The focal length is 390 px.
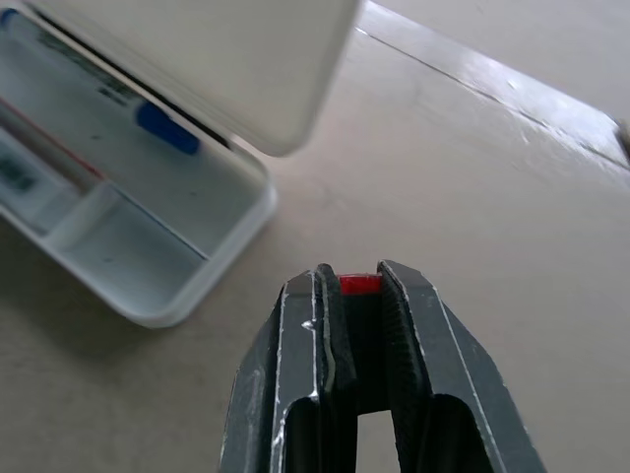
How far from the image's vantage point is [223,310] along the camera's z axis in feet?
0.527

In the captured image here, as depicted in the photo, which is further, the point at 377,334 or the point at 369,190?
the point at 369,190

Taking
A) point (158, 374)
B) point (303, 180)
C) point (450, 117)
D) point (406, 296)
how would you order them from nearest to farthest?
point (406, 296)
point (158, 374)
point (303, 180)
point (450, 117)

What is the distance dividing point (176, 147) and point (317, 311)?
14.8 cm

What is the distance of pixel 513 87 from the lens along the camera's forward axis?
0.716ft

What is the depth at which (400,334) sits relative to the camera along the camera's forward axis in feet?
0.229

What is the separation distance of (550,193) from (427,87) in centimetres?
8.5

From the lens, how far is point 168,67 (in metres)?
0.163

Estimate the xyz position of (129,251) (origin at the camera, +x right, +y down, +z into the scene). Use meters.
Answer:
(-0.080, 0.006, 0.171)

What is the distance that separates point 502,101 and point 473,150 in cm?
3.9

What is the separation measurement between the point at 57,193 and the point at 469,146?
20.2cm

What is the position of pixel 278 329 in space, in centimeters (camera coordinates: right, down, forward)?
(-0.6, 1.6, 6.7)

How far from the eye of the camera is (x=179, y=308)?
0.158m

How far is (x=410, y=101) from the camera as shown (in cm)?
20.8

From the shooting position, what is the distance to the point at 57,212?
0.562 feet

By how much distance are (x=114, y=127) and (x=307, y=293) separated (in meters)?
0.165

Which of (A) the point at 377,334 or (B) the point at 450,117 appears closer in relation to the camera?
(A) the point at 377,334

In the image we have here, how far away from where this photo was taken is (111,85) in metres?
0.199

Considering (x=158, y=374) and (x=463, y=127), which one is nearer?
(x=158, y=374)

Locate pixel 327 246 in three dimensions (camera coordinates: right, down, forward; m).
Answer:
(0.008, 0.004, 0.173)

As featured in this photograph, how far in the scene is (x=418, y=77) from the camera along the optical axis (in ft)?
0.706

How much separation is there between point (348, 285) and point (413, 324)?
2.2 centimetres

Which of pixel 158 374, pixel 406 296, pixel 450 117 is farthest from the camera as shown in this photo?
pixel 450 117
